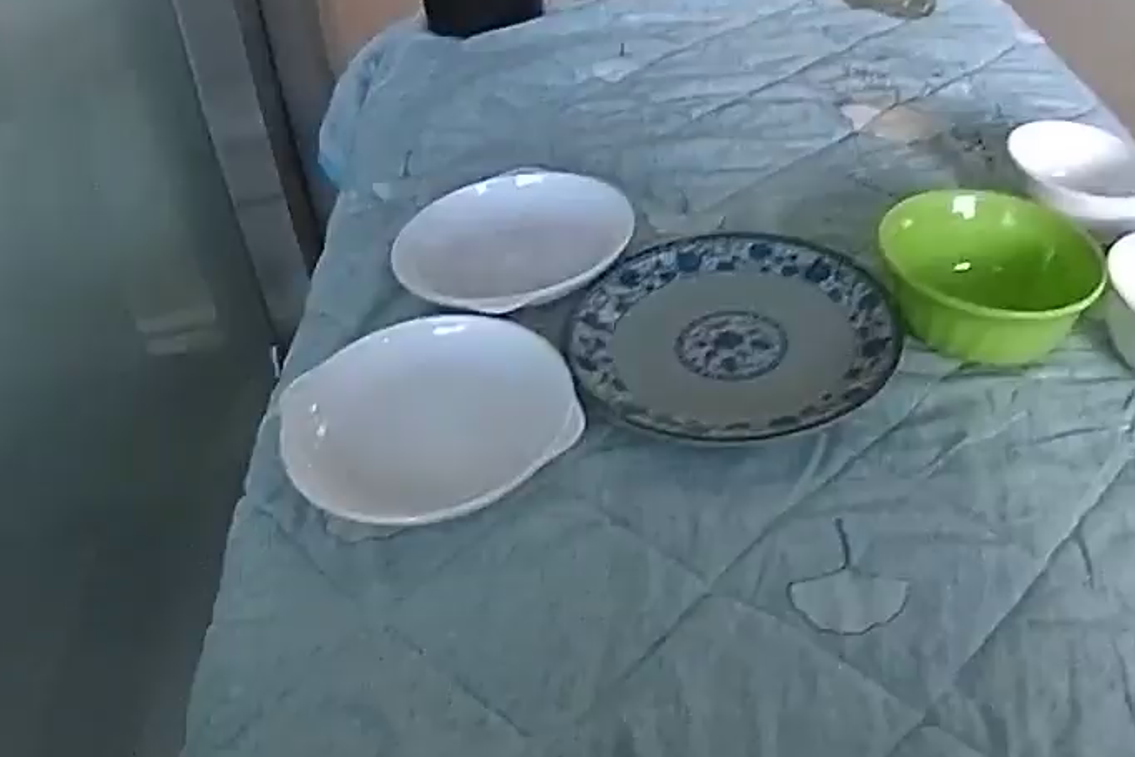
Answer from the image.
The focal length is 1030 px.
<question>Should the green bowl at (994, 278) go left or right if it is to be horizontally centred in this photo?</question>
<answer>left</answer>
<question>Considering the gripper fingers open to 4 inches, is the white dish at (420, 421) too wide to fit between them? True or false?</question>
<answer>true</answer>
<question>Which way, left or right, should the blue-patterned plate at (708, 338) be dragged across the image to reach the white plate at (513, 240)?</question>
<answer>left</answer>
